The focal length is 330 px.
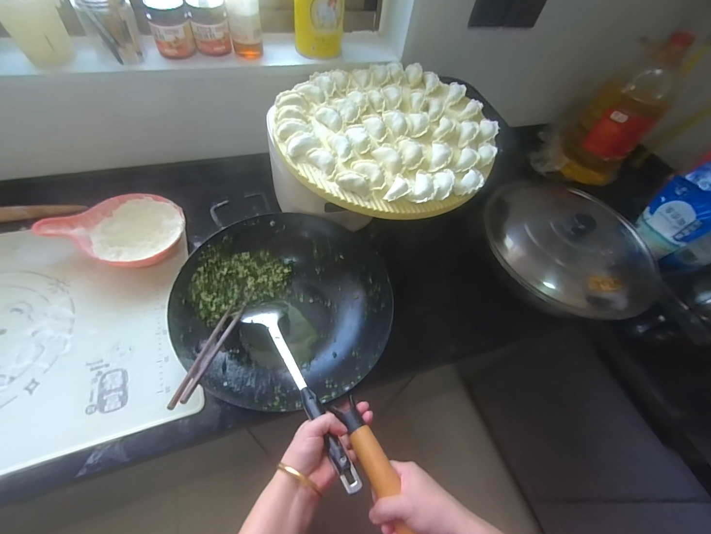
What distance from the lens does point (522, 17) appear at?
2.387 feet

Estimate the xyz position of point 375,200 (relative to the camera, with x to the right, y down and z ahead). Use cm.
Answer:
(3.1, -10.3, 51.2)

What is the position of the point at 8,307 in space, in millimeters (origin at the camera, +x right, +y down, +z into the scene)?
(-575, 66, 550)

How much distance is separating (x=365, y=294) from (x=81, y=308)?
1.603ft

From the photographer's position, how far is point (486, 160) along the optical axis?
561 mm

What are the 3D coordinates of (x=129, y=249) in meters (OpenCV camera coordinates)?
(-0.426, -0.033, 0.626)

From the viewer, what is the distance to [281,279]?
0.617 meters

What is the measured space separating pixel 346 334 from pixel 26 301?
0.540 meters

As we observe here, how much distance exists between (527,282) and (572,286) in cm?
10.5

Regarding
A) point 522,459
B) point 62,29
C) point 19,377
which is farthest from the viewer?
point 522,459

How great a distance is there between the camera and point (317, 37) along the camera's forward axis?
65.9cm

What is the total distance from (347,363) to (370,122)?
0.418 meters

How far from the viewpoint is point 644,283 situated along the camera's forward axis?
1.999ft

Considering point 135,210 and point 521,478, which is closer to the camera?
point 135,210

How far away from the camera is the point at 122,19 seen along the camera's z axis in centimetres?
57.4

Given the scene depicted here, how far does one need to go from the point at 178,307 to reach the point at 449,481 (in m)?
1.041

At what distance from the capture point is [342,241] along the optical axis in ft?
2.074

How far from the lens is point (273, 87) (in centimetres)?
86.8

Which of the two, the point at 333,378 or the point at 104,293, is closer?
the point at 333,378

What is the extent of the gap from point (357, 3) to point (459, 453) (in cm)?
131.9

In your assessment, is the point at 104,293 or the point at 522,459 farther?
the point at 522,459

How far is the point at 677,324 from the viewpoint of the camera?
26.65 inches

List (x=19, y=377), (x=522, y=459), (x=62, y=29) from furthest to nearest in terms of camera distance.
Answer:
(x=522, y=459) → (x=62, y=29) → (x=19, y=377)
